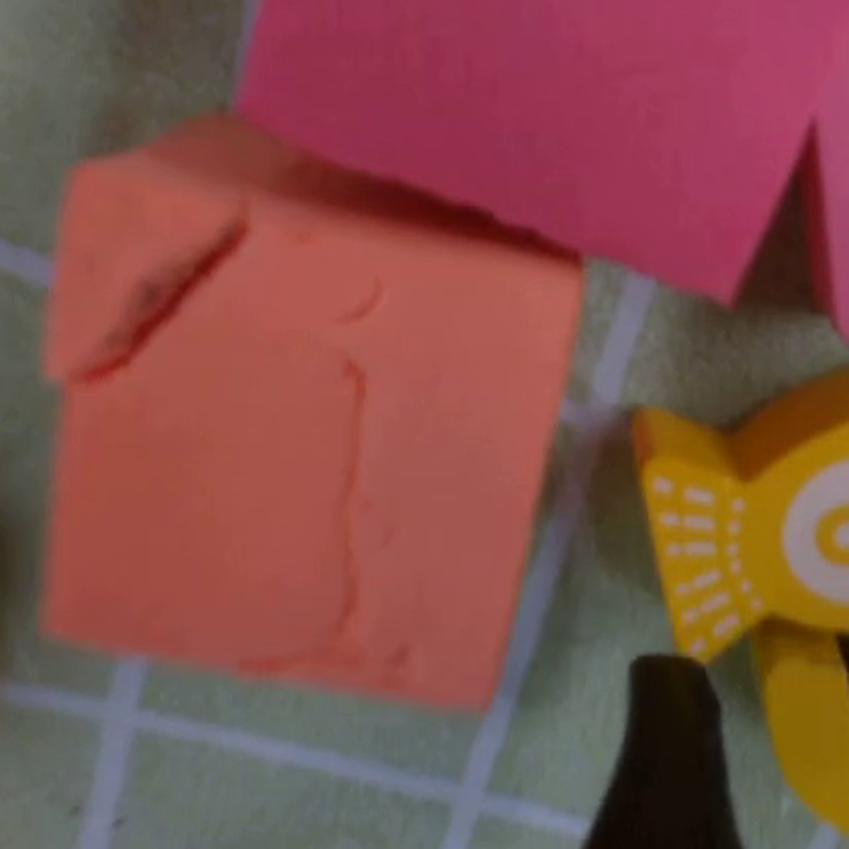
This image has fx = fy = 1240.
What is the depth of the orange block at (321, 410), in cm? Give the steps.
Actual size ≈ 3.3 cm
Endpoints: (45, 362), (551, 451)
Size in the image = √((551 - 45)² + (451 - 362)²) = 514 px
Distance from the camera = focal length · actual size / size in the image = 1240 · 3.3 / 514 = 8.0 cm
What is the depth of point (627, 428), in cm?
11.9
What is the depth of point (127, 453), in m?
0.08
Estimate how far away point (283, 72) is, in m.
0.08
